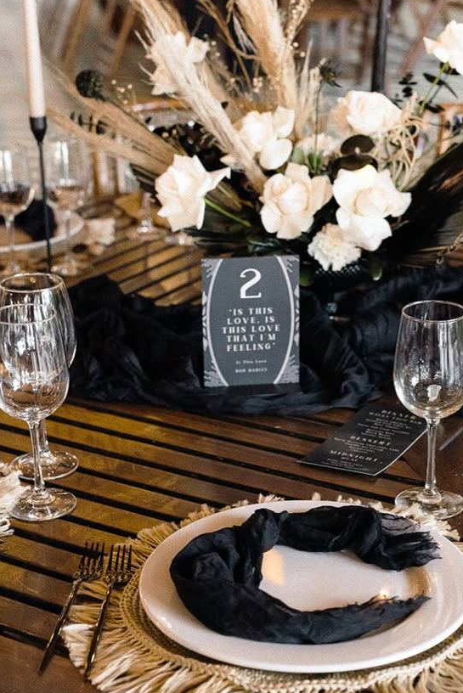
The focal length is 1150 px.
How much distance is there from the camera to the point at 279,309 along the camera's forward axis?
1460mm

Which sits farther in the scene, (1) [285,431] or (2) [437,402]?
(1) [285,431]

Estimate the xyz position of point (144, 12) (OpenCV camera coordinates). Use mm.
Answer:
(-117, -450, 1542)

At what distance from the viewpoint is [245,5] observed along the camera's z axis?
1.53 m

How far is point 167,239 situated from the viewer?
214 centimetres

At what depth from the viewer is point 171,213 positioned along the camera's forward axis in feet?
4.81

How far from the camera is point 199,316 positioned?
165 cm

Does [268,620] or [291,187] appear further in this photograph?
[291,187]

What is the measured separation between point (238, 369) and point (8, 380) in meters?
0.39

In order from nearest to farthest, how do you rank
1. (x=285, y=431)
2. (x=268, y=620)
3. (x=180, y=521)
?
(x=268, y=620) < (x=180, y=521) < (x=285, y=431)

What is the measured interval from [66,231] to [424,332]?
103 cm

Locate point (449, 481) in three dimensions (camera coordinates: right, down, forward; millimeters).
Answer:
(237, 146, 1238)

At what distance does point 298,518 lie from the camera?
3.43 feet

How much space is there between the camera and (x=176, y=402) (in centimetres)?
144

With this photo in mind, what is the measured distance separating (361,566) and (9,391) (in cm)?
41

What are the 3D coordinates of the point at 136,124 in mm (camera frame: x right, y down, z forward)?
(-132, -309, 1594)

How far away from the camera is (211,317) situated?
4.77 feet

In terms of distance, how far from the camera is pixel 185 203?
4.80 ft

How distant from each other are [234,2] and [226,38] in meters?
0.06

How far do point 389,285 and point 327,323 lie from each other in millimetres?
169

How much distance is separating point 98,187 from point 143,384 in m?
1.15

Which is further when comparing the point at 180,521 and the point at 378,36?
the point at 378,36

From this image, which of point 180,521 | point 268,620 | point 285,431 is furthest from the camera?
point 285,431
